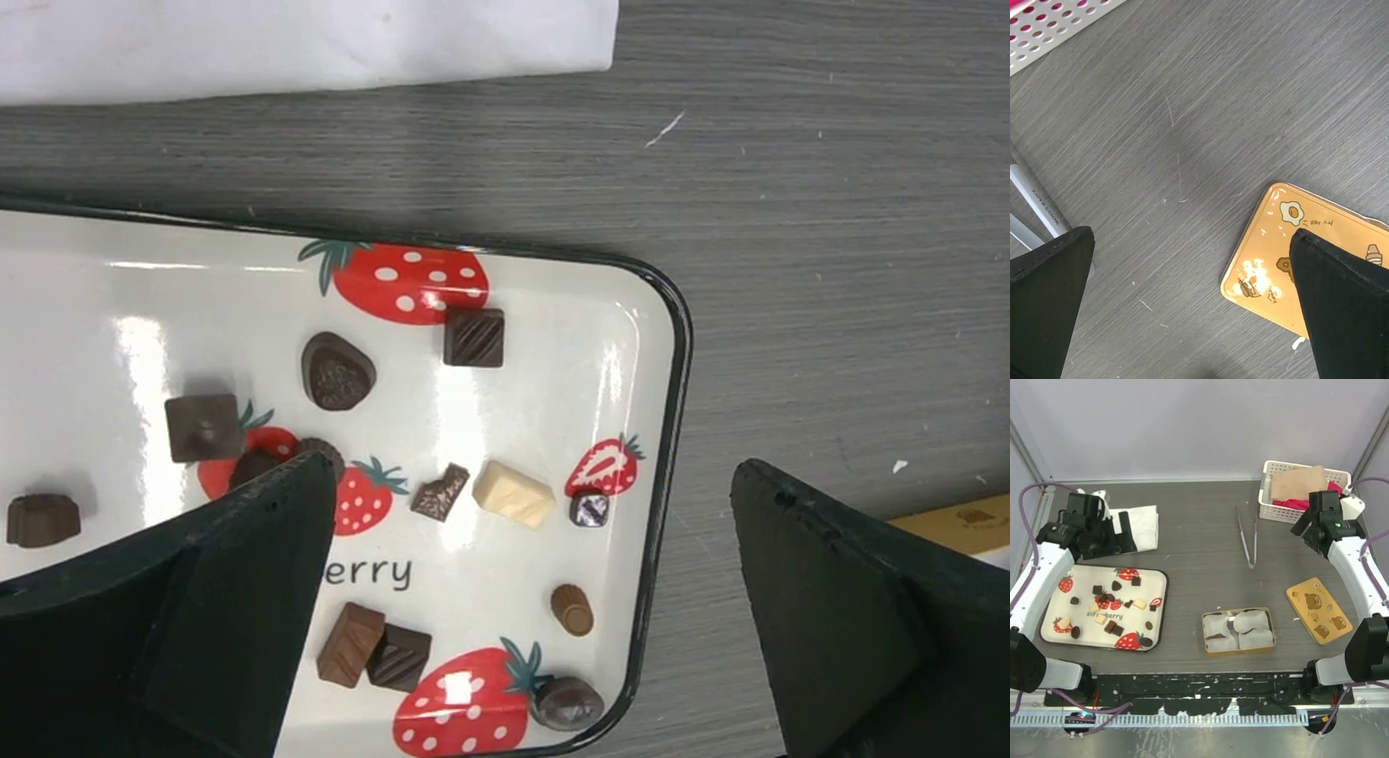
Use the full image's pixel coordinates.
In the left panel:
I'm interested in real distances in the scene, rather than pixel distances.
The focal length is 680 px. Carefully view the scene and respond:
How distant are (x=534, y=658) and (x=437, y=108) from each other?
27.7 centimetres

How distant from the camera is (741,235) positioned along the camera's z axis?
0.335 m

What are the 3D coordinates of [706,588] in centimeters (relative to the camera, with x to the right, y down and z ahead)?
(11.4, 11.9, 38.0)

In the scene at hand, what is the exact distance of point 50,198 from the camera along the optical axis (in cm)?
27.2

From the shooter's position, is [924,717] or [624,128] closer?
[924,717]

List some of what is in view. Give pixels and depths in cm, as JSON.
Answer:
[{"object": "cream block", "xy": [513, 492], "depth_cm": 32.4}]

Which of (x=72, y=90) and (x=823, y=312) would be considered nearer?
(x=72, y=90)

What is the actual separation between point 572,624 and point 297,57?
284 mm

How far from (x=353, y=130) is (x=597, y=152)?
10.8cm

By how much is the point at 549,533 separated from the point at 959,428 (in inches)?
10.13

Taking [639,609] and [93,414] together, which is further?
[639,609]

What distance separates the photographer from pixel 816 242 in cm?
34.4

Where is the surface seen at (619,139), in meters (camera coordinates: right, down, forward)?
(0.053, -0.110, 0.312)

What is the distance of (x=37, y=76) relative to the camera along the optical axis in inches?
9.83

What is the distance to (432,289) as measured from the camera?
1.007ft

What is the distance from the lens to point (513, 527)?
0.343 m

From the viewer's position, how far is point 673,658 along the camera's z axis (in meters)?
0.387

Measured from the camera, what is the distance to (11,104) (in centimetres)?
25.5
